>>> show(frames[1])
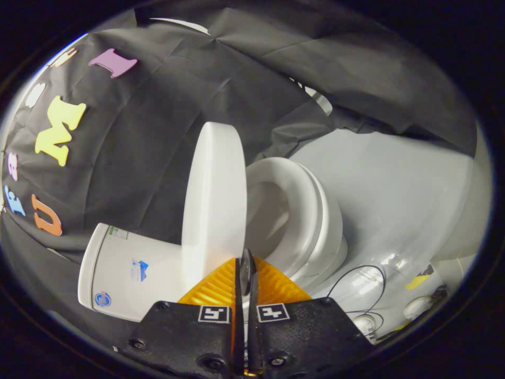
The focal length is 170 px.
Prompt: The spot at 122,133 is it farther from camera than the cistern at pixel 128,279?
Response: yes

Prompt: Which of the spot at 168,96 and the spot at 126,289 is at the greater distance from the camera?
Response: Probably the spot at 168,96.

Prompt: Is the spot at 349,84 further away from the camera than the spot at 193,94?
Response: no

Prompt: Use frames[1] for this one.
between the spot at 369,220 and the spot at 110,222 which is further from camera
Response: The spot at 110,222 is farther.

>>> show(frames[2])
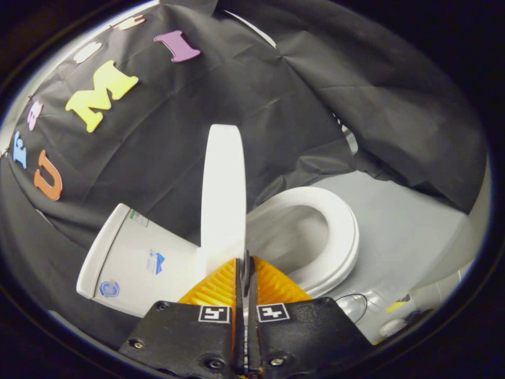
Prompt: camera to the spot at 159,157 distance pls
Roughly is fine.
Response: About 84 cm from the camera.

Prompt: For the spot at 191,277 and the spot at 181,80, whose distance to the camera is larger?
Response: The spot at 181,80, it's more distant.

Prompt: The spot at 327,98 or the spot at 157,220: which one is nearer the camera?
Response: I'd say the spot at 327,98.

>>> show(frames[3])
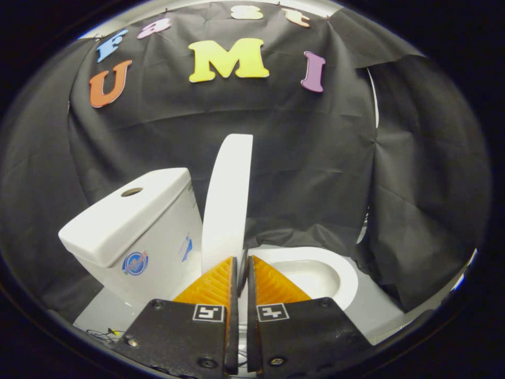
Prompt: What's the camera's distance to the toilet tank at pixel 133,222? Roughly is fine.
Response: About 19 cm from the camera.

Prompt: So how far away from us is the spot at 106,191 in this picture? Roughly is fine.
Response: Close to 85 cm.

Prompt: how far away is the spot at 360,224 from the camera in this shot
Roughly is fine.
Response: Estimated at 103 cm.

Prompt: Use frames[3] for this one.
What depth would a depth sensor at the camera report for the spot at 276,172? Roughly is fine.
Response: Somewhere near 102 cm.

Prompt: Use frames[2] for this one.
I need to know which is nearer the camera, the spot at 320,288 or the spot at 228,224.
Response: That would be the spot at 228,224.

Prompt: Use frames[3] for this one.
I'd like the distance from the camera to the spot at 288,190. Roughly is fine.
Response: It's 107 cm away.

